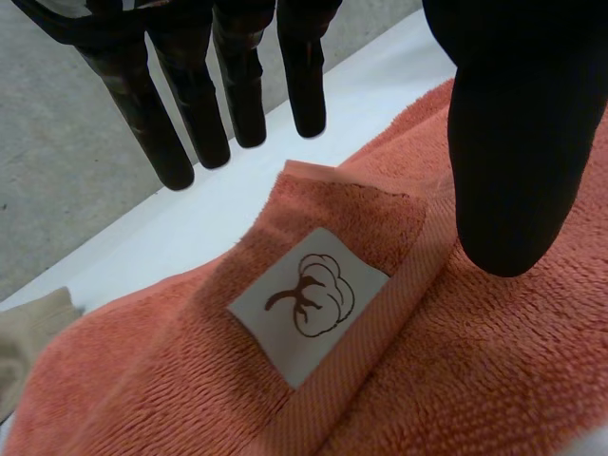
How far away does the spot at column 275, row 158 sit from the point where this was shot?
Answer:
Looks like 15.4 in.
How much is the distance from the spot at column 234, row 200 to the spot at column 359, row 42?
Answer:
Somewhere around 22.9 in.
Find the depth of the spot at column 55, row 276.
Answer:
The spot at column 55, row 276 sits about 18.7 in away.
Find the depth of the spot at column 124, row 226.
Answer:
Roughly 19.8 in from the viewpoint.
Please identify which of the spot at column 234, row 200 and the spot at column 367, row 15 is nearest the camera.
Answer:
Closer: the spot at column 234, row 200
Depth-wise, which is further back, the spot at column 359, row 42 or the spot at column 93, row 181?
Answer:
The spot at column 359, row 42 is farther.
